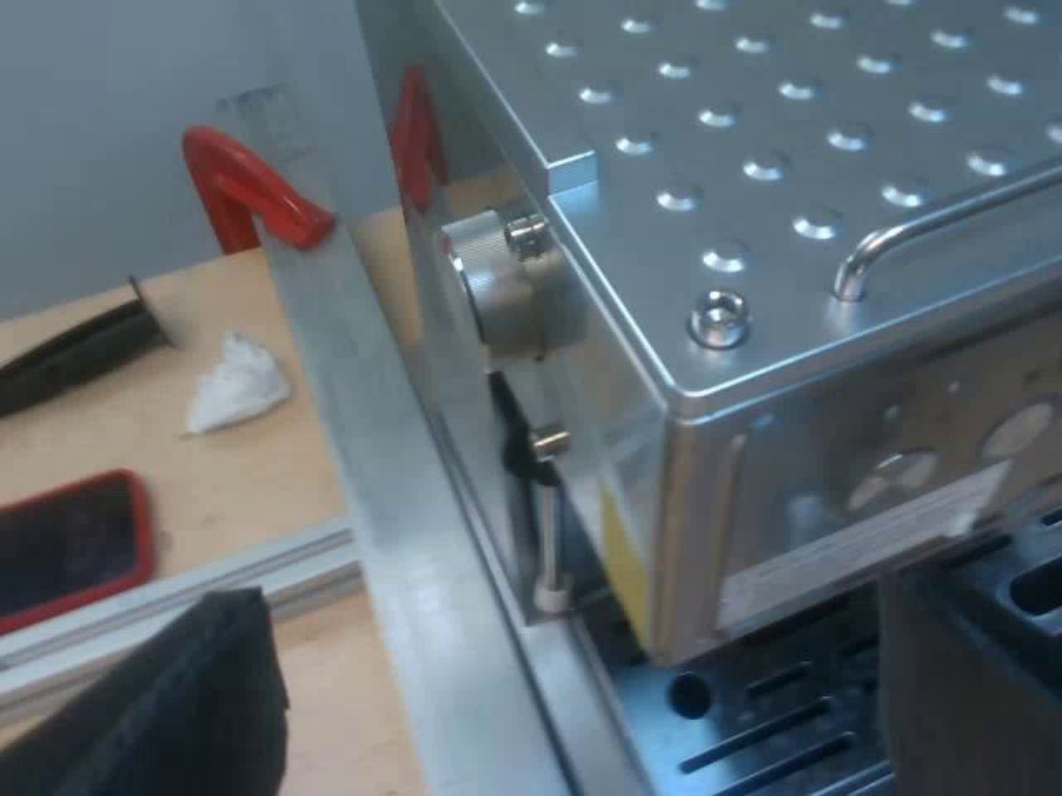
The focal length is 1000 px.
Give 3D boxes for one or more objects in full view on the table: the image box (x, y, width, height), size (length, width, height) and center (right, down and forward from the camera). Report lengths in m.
1. crumpled white tissue: [186, 332, 104, 102], [0.059, 0.044, 0.025], [-0.163, -0.003, 0.579] m

